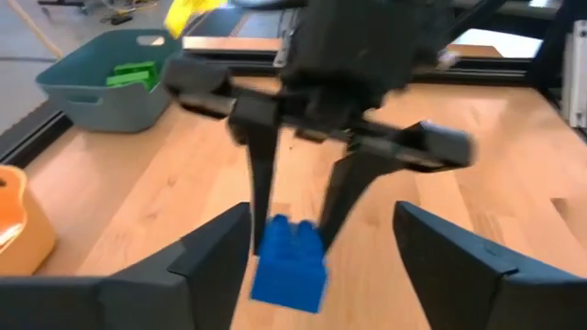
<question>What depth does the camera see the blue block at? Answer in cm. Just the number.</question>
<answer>12.8</answer>
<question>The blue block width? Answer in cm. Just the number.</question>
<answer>3.0</answer>
